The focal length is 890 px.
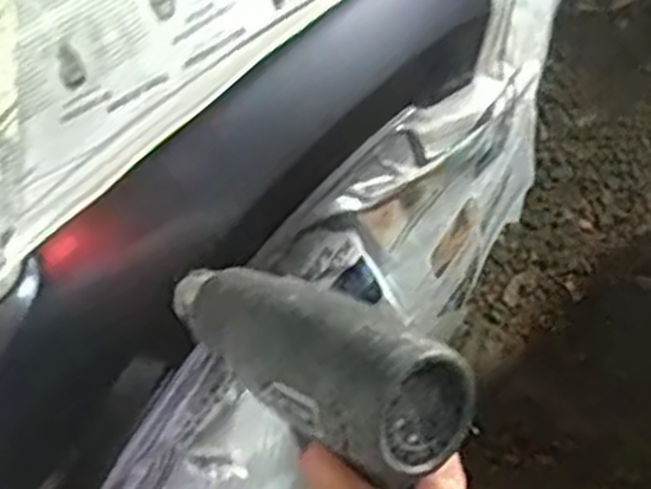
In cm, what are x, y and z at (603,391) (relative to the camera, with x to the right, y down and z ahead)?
(47.8, 25.2, 151.3)

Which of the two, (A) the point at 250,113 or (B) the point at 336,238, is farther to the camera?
(A) the point at 250,113

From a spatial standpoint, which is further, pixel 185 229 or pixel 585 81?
pixel 585 81

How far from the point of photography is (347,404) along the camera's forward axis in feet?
1.30

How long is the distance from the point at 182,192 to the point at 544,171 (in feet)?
3.25

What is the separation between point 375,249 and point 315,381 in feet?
1.45

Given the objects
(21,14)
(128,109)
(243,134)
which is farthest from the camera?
(243,134)

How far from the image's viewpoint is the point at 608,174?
1678 mm

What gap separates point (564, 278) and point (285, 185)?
854mm

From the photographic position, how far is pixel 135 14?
600 millimetres

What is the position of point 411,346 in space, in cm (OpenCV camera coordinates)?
(3.9, 4.7, 40.5)

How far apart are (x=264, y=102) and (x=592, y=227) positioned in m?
0.95

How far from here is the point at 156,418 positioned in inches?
30.79

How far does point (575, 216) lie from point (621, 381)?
32.7cm

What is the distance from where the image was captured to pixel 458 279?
111.3 cm

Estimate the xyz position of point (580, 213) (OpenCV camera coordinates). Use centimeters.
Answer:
(47.9, -5.9, 166.0)

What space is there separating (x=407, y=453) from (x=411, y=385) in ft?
0.11

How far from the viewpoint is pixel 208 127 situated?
875 millimetres

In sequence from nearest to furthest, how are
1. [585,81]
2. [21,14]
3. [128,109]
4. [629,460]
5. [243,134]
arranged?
[21,14]
[128,109]
[243,134]
[629,460]
[585,81]

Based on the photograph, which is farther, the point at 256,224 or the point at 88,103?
the point at 256,224

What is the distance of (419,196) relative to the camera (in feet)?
2.88

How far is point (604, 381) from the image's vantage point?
1.52 metres

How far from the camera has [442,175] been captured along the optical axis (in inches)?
35.07
